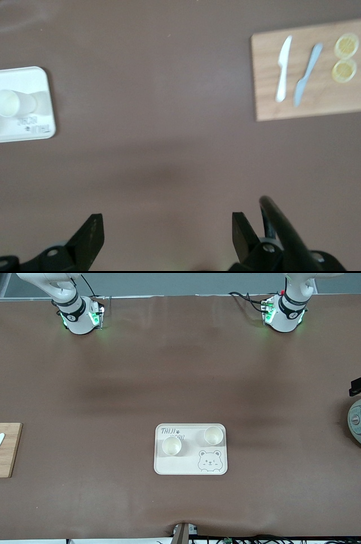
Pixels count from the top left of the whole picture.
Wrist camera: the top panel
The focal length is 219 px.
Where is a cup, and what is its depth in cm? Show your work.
Pixel: (10, 104)
Opposite edges: (18, 92), (18, 115)
Span in the image = 115 − 92 = 23 px
True span ≈ 6.6 cm
Depth = focal length × true span / span in the image = 219 × 6.6 / 23 = 62.8 cm
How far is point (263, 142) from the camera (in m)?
0.647
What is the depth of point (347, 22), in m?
0.581
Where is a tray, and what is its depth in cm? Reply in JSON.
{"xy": [33, 128], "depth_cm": 68.7}
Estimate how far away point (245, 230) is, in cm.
12.1
